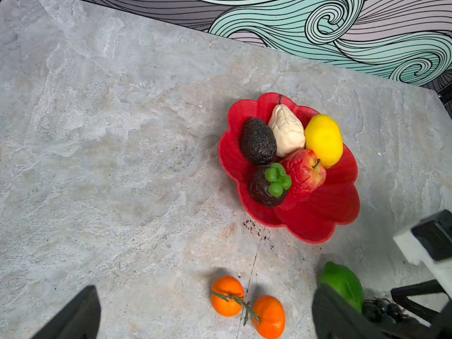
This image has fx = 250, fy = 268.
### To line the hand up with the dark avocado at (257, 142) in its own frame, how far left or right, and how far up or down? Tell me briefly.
The gripper should go 0.088 metres right and 0.085 metres down.

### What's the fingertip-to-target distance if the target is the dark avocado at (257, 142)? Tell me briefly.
I estimate 0.330 metres.

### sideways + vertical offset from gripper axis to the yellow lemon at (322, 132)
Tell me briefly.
Shift 0.197 metres right and 0.073 metres down.

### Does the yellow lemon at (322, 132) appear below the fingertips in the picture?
No.

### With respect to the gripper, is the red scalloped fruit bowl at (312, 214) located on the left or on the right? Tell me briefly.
Looks like right.

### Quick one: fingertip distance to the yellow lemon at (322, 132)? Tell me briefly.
About 0.383 metres straight-line.

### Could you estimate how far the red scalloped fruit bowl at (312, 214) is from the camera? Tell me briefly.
Approximately 0.406 metres.

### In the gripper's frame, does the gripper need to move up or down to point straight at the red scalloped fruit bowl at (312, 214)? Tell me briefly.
Shift down.

